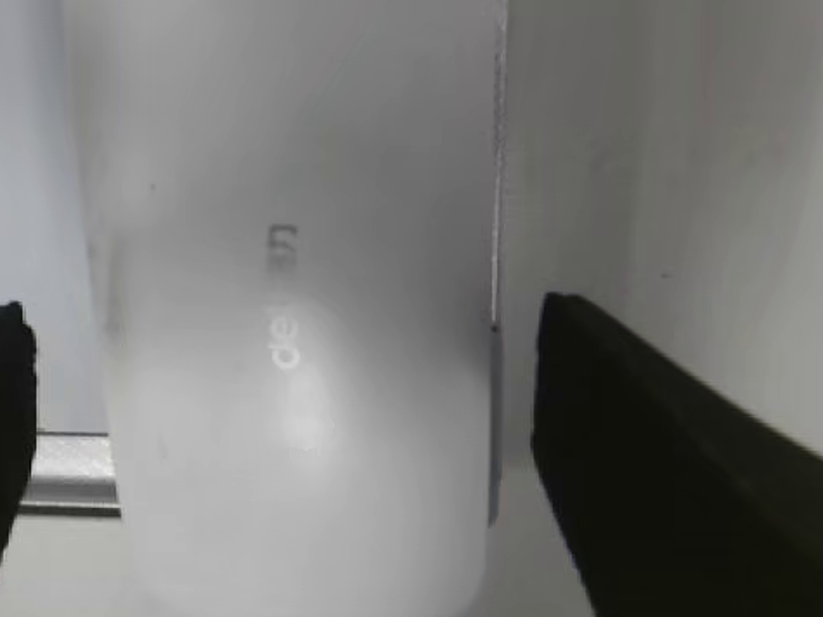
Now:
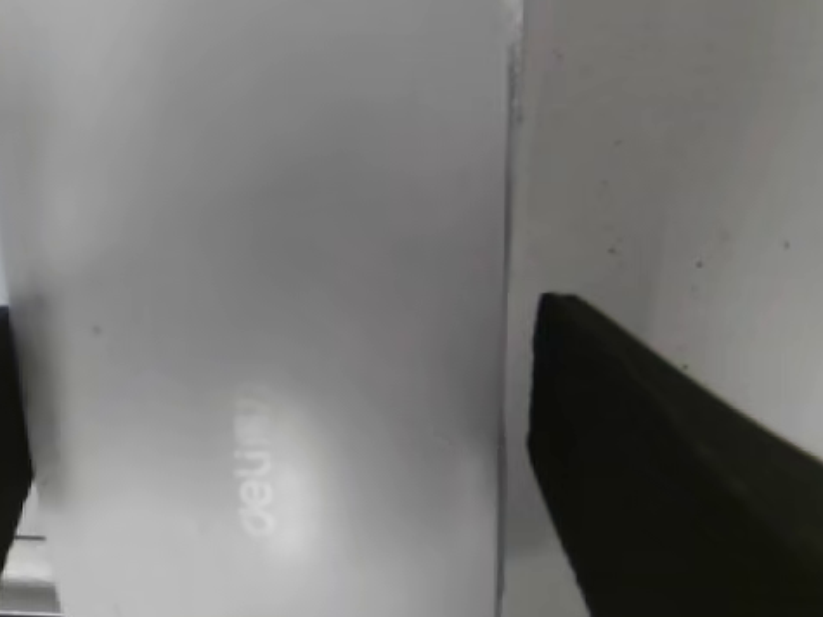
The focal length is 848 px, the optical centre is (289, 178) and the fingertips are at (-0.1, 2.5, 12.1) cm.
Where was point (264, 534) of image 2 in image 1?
[290, 368]
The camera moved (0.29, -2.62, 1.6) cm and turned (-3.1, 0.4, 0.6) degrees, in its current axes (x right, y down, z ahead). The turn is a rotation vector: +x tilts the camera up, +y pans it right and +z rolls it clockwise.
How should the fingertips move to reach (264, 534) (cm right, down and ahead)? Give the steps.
In image 1: (290, 368)
Lens distortion: small
With the camera's turn undone = (290, 368) rotated by (3.1, -0.4, -0.6) degrees = (286, 320)
Disparity in y = 320 − 534 = -214 px
Pixels from centre = 320 − 178 = 142 px
Depth = (focal length × move down − pixels from centre × move ahead) ÷ disparity = (848 × (-2.62) − 142 × 1.6) ÷ (-214) = (-2221.76 − 227.2) ÷ (-214) = -2448.96 ÷ (-214) = 11.4 cm
Right of the camera = (x − centre x) × depth ÷ focal length = (264 − 289) × 11.4 ÷ 848 = -0.3 cm
Down from the camera = (y − centre y) × depth ÷ focal length = (534 − 178) × 11.4 ÷ 848 = 4.8 cm
Offset = (right, down, depth) − fingertips = (-0.3, 4.8, 11.4) − (-0.1, 2.5, 12.1) = (-0.2, 2.3, -0.7) cm
Between the fingers? maybe
